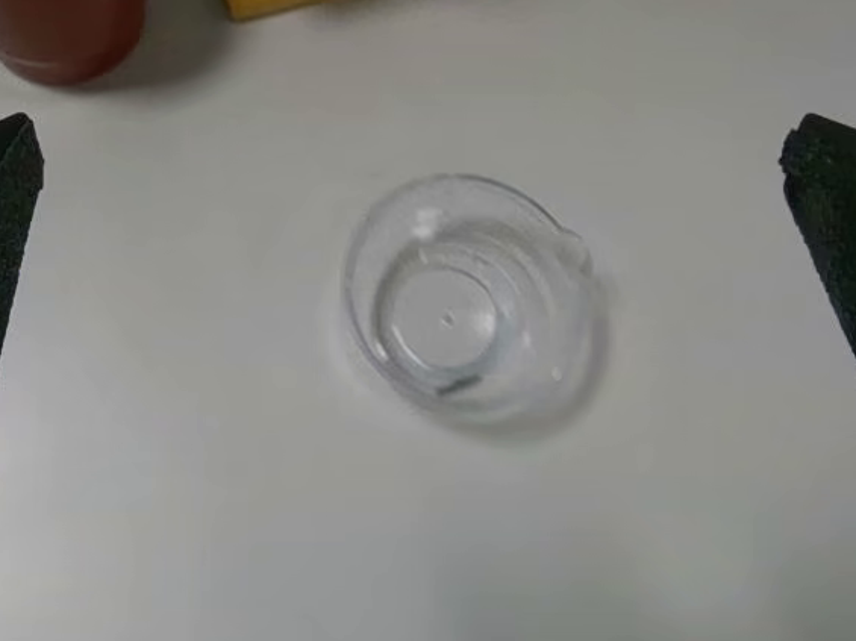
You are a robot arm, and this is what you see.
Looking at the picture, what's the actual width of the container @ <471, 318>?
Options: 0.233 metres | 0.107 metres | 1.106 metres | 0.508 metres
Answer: 0.107 metres
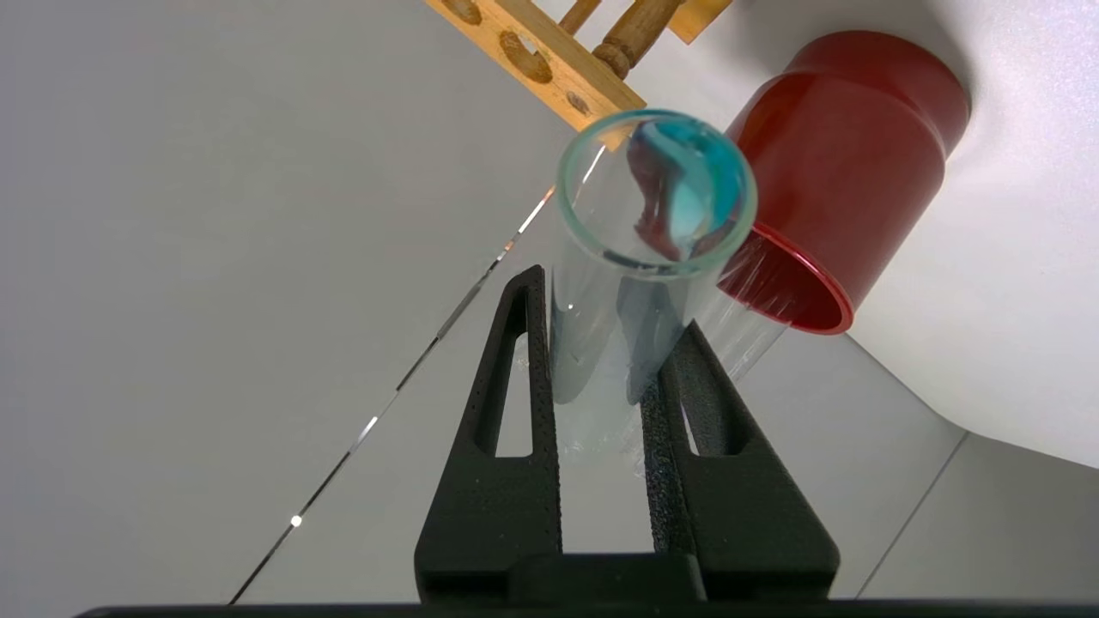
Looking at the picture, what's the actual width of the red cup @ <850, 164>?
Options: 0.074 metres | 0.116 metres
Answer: 0.074 metres
